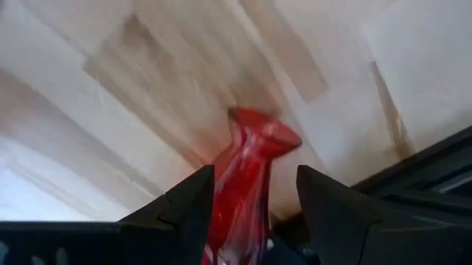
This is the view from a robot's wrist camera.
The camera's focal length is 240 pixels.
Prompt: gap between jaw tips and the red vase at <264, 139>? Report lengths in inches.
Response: 1.3 in

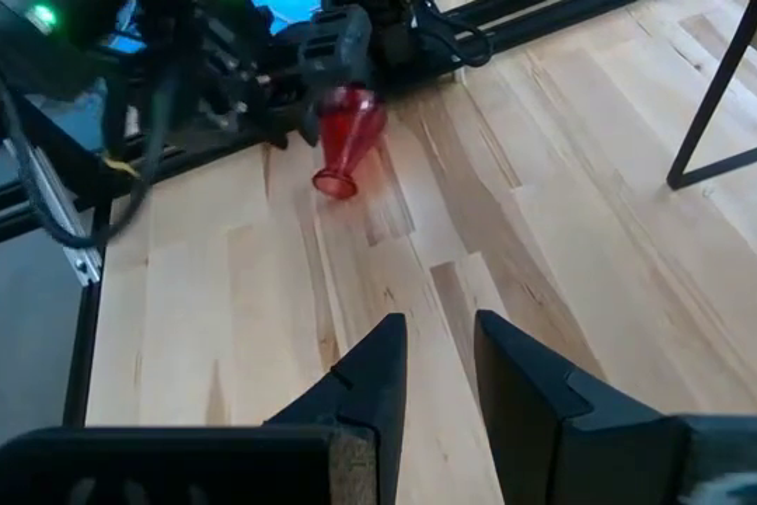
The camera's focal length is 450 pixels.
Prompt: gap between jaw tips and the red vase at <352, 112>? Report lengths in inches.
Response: 12.4 in

